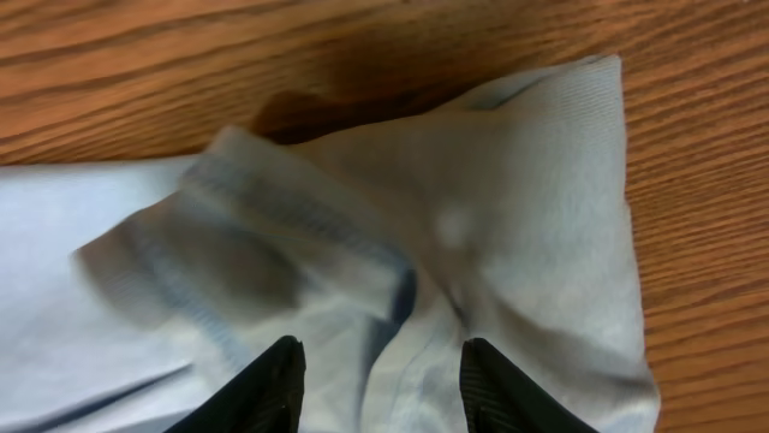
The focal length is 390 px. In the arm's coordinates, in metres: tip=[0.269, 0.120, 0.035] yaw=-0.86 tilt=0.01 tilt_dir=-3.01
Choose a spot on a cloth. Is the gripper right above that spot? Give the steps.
Cloth: pixel (399, 238)
Spot straight below the gripper: (381, 316)
Offset right in the picture ≈ 0.005 m
Offset up in the picture ≈ 0.024 m
Picture right, in the arm's axes = (cos(yaw), sin(yaw)) = (cos(-0.86), sin(-0.86)) = (0.652, -0.758)
Picture up, in the arm's axes = (-sin(yaw), cos(yaw)) = (0.758, 0.652)
Move = offset right * picture right + offset up * picture up = 0.005 * (0.652, -0.758) + 0.024 * (0.758, 0.652) = (0.021, 0.012) m
Target = tip + move = (0.269, 0.120) + (0.021, 0.012) = (0.290, 0.132) m
Distance to move = sqrt(0.021^2 + 0.012^2) = 0.024 m
Lined up (within 0.02 m)? 0.024 >= 0.02, so no
